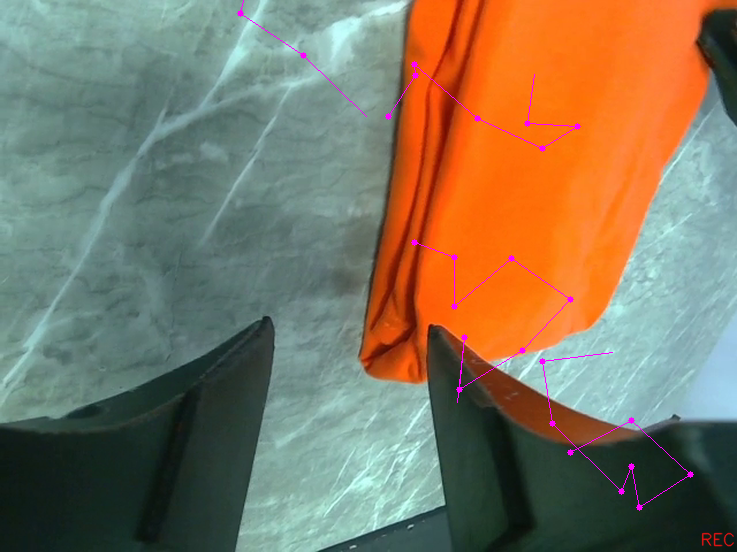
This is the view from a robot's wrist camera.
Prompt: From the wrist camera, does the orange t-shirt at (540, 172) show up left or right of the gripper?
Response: Right

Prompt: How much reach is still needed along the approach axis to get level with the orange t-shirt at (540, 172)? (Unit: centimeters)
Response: About 7.4 cm

